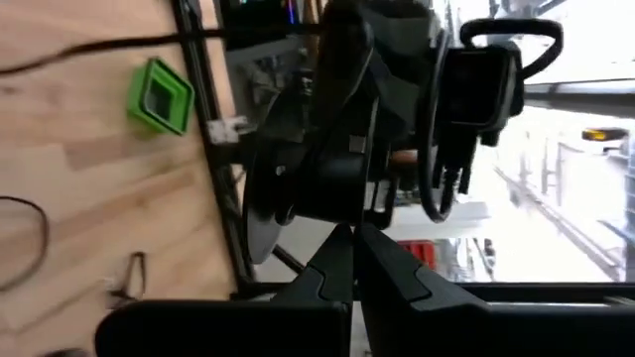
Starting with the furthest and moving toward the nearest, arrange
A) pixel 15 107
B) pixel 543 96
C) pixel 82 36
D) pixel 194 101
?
pixel 543 96
pixel 194 101
pixel 82 36
pixel 15 107

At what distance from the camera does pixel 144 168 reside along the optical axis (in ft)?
1.908

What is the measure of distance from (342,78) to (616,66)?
3487 millimetres

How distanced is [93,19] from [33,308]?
0.436m

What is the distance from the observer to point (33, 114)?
1.364ft

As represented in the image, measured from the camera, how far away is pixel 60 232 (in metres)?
0.433

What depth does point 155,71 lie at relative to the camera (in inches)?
23.08

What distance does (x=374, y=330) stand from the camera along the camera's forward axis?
7.9cm

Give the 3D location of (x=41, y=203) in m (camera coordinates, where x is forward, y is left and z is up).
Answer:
(0.414, 0.363, -0.030)

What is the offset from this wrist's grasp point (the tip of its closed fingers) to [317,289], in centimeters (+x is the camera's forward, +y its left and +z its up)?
(-4.7, 1.0, -0.2)

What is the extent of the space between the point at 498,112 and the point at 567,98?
3.101 meters

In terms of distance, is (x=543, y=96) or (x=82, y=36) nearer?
(x=82, y=36)

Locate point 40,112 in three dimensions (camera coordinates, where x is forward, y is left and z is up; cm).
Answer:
(42.4, 37.3, 9.2)

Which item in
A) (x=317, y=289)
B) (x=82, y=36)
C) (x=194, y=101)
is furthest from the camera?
(x=194, y=101)

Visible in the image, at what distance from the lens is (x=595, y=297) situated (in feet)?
2.087

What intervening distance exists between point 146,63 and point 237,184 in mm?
357

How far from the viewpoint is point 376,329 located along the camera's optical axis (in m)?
0.076

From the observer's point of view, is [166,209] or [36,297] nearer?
[36,297]

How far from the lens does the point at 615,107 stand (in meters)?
1.949

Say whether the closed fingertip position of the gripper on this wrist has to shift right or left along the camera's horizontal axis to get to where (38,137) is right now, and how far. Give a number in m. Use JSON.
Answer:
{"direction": "left", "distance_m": 0.382}

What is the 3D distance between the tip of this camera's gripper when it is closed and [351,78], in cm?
7.9

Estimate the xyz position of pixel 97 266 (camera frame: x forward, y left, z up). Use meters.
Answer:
(0.478, 0.333, -0.128)

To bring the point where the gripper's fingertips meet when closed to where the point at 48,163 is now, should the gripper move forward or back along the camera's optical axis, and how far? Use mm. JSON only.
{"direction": "forward", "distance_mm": 317}

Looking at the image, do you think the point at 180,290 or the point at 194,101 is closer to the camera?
the point at 180,290

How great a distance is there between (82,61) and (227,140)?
13.83 inches

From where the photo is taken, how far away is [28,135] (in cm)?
40.8

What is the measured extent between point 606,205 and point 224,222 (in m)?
3.663
